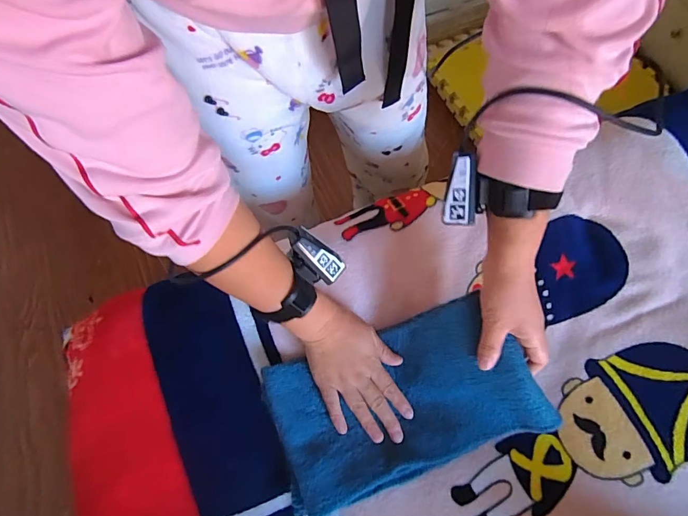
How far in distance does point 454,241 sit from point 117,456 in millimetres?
505

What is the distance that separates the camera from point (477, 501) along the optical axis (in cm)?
45.6

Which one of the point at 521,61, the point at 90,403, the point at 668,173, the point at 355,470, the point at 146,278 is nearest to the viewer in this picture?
the point at 521,61

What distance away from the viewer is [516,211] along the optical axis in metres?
0.381

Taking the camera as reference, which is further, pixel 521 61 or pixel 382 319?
pixel 382 319

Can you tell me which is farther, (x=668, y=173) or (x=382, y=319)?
(x=668, y=173)

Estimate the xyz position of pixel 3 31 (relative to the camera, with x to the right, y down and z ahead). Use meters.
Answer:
(-0.150, -0.100, 0.182)

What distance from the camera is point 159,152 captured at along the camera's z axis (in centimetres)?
27.5

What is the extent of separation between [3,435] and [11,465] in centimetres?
8.8

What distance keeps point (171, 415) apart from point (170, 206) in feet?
0.971

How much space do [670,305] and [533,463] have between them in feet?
0.923

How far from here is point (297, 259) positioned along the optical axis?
1.446 ft

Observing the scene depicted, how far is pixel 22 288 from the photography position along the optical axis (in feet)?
3.777

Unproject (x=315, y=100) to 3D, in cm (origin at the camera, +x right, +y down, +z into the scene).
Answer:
(-3.8, -20.3, 54.2)

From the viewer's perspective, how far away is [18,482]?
93.1cm

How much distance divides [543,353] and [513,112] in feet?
0.775

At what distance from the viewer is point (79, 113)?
0.760 feet

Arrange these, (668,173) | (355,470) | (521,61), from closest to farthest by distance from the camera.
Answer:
(521,61) → (355,470) → (668,173)

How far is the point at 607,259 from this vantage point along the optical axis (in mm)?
570

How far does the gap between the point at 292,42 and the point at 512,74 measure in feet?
0.823

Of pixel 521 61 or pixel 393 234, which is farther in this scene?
pixel 393 234

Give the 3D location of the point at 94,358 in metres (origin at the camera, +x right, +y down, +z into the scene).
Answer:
(-0.320, 0.129, 0.508)

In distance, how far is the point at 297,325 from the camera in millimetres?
448
